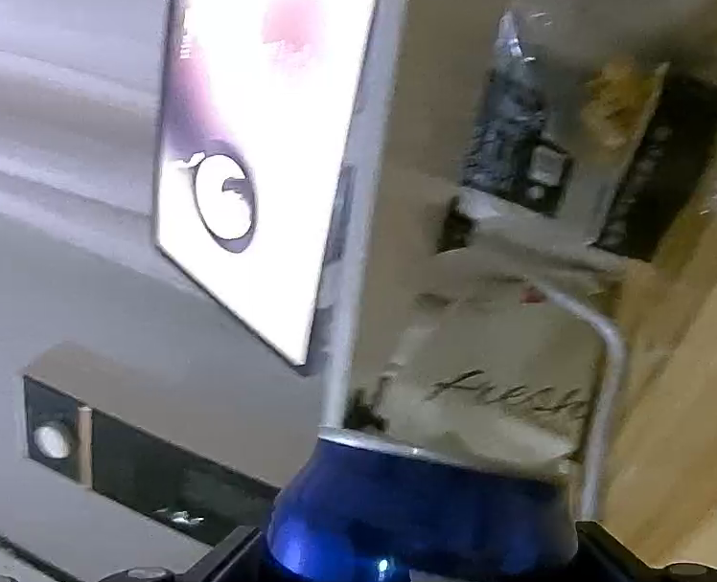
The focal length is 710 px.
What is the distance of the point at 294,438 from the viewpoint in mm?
655

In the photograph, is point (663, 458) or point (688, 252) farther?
point (688, 252)

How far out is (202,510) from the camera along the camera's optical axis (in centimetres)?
63.7

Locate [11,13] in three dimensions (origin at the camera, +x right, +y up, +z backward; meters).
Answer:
(-0.451, 0.369, -0.797)

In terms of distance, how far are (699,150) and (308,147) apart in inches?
14.80

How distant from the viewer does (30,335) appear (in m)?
0.93

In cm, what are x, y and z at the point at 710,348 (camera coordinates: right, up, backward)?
(20.6, -3.1, -38.1)

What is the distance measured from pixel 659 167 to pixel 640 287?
136 mm

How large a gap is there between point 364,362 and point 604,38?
0.38 m

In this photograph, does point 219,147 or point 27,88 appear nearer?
point 219,147

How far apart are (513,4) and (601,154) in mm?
157

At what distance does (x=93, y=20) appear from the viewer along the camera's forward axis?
0.77 metres

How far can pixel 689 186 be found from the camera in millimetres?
573

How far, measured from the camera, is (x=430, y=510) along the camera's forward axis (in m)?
0.10

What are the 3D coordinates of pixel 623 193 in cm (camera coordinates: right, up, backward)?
(24.0, 9.3, -61.7)

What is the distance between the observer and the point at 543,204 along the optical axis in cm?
67.4

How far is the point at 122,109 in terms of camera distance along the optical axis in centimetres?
87.1

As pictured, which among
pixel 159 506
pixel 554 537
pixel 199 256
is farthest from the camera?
pixel 159 506

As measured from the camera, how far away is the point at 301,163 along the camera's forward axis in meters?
0.36

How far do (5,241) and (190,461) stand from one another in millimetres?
637

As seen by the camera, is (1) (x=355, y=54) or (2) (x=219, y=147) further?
(2) (x=219, y=147)

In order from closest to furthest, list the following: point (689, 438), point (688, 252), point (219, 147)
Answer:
point (689, 438)
point (219, 147)
point (688, 252)
